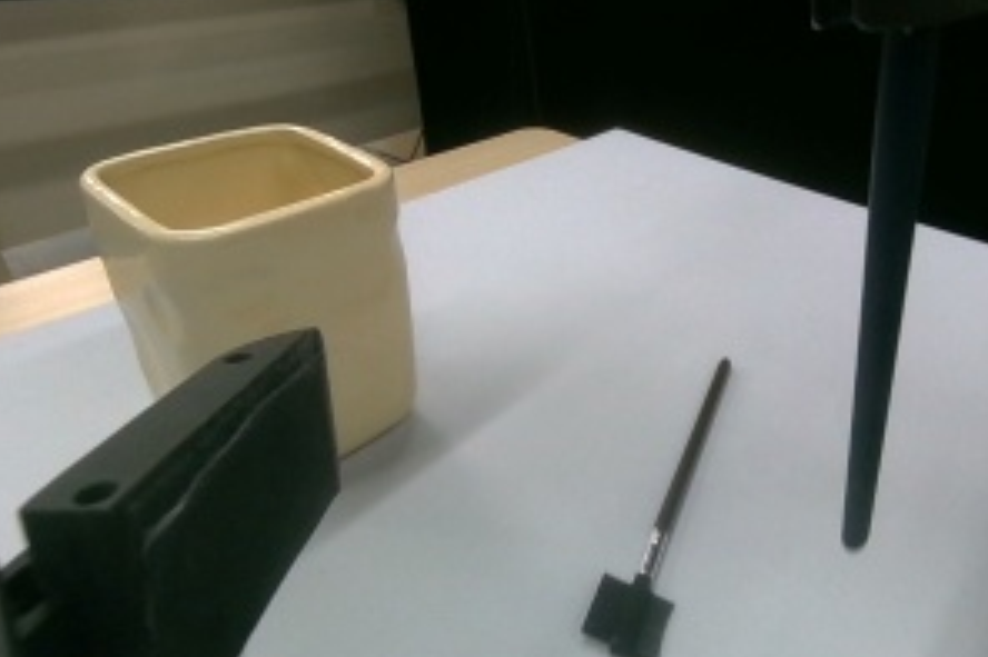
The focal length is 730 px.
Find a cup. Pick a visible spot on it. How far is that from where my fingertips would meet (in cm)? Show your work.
Where the fingertips would meet: pixel (663, 356), depth ≈ 11.4 cm
Cup: pixel (288, 235), depth ≈ 22.2 cm
Forward = object depth - fingertip depth = 22.2 - 11.4 = 10.8 cm
Right of the fingertips ≈ -10.6 cm
Down from the fingertips ≈ -3.0 cm
Distance = √(forward² + right² + down²) = √(10.8² + (-10.6)² + (-3.0)²) = 15.4 cm
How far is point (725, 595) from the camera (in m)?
0.24
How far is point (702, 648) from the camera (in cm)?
22.5
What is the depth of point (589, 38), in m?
1.31
